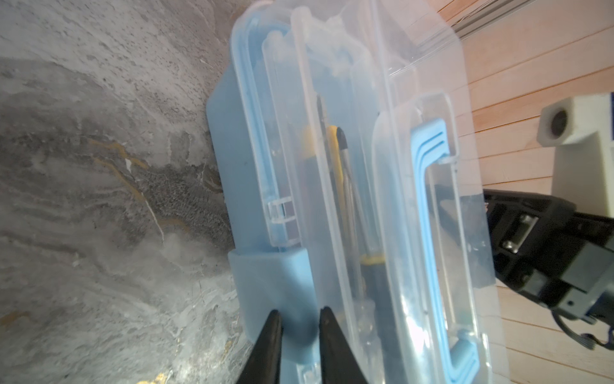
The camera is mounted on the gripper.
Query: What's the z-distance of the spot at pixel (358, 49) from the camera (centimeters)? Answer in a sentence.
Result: From the viewpoint of this photo, the spot at pixel (358, 49) is 8.6 centimeters away.
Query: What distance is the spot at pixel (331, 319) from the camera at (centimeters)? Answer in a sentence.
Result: The estimated depth of the spot at pixel (331, 319) from the camera is 8.4 centimeters.
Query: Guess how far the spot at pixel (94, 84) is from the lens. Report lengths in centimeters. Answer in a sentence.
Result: From where the picture was taken, the spot at pixel (94, 84) is about 12.1 centimeters away.
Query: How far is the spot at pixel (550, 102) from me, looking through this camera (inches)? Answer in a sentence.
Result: The camera sees the spot at pixel (550, 102) at a depth of 19.4 inches.
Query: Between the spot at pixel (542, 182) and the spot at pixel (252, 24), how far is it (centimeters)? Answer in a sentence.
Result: As the crow flies, the spot at pixel (252, 24) to the spot at pixel (542, 182) is 72.3 centimeters.
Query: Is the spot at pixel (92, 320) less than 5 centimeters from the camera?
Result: no
